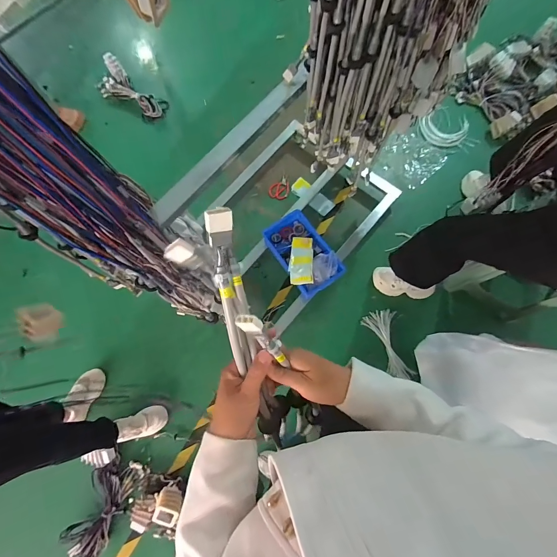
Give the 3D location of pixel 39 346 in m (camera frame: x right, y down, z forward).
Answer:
(-0.623, 0.178, 0.797)

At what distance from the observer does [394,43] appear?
0.59 metres

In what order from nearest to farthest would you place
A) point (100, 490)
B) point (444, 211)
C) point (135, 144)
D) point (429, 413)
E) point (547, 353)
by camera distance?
point (429, 413), point (547, 353), point (100, 490), point (444, 211), point (135, 144)

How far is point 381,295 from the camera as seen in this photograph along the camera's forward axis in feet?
4.65

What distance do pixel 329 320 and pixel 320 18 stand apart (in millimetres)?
988

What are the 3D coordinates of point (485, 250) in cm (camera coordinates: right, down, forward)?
(74.4, -9.9, 112.7)

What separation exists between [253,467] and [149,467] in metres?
1.18

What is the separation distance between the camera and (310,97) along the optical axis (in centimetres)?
75.6

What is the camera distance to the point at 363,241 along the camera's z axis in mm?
1420

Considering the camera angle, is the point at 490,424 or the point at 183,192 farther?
the point at 490,424

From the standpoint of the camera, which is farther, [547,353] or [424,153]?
[424,153]

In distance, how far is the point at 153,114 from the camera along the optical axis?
1.72 meters

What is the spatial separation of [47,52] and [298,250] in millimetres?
1890

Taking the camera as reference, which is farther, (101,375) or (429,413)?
(101,375)

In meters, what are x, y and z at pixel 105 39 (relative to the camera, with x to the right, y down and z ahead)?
(-1.024, -1.405, 1.853)

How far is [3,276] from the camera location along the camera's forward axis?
146.5 centimetres

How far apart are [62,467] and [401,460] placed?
1.50 metres

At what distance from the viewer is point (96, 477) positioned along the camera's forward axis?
1191 millimetres

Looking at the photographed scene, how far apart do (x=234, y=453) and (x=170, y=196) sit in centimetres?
58.7

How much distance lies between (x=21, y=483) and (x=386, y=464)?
1.55 m

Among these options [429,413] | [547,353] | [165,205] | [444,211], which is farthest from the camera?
[444,211]

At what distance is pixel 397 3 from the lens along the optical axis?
20.86 inches

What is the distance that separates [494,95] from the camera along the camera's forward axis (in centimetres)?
167.6
